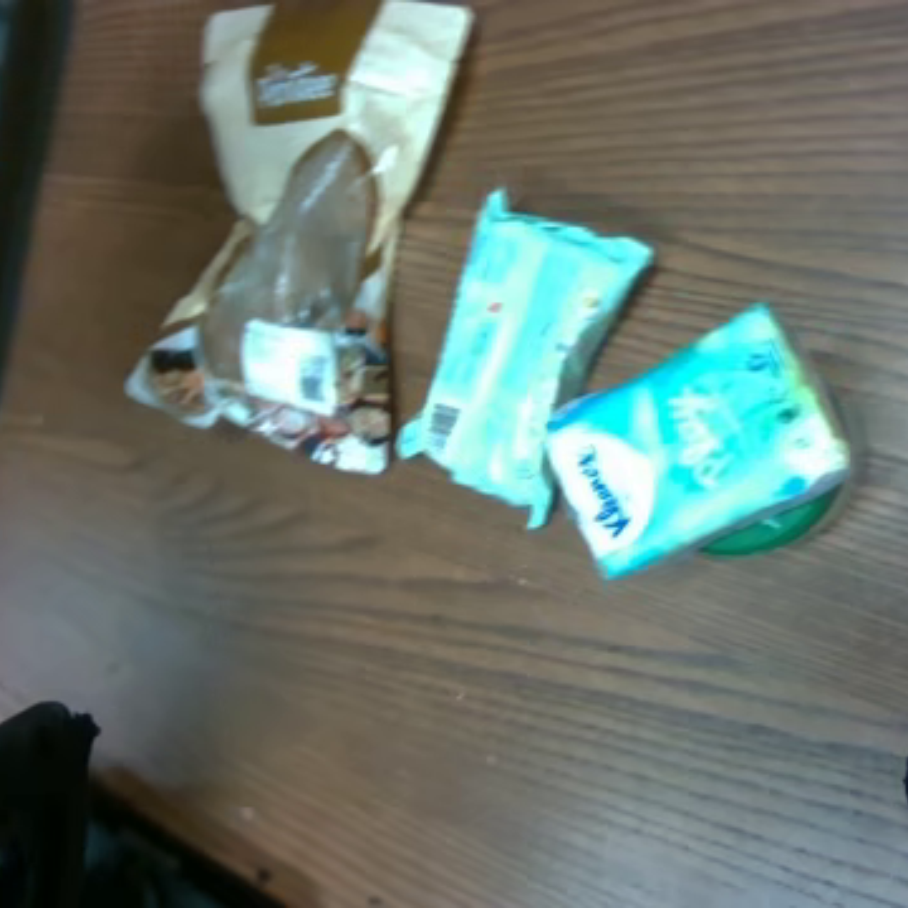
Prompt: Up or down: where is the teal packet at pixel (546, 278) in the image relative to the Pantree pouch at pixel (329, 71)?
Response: Down

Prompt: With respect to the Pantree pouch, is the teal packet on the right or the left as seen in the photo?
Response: Right

